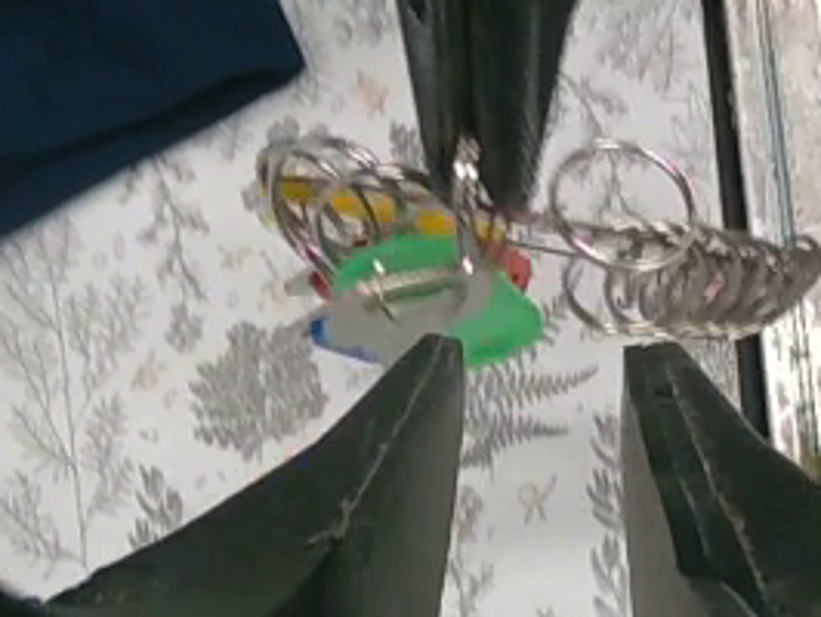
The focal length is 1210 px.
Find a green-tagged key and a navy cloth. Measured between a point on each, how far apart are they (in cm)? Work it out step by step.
Green-tagged key: at (476, 306), depth ≈ 17.8 cm
Navy cloth: at (66, 10), depth ≈ 55.2 cm
Gap across the image ≈ 24.2 cm
Depth gap = 55.2 - 17.8 = 37.4 cm
Distance = sqrt(gap across the image^2 + depth gap^2) = sqrt(24.2^2 + 37.4^2) = 44.5 cm
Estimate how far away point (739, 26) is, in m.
0.529
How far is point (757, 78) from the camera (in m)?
0.522
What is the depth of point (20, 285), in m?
0.557
